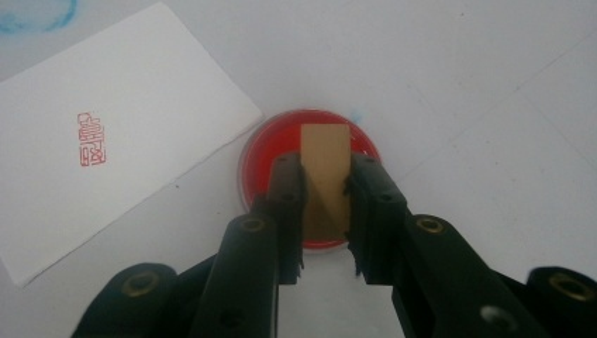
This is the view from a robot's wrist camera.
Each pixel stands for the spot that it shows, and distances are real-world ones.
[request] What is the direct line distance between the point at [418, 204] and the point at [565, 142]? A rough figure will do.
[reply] 12 cm
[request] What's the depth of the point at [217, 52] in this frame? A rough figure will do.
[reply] 19 cm
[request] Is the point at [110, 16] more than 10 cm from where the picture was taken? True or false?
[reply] true
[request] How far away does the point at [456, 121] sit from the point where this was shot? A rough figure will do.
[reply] 20 cm
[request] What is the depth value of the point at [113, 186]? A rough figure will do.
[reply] 16 cm
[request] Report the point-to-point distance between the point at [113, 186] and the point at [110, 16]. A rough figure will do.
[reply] 11 cm
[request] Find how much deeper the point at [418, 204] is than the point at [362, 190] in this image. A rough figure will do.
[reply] 10 cm
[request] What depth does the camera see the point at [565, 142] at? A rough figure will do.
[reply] 20 cm
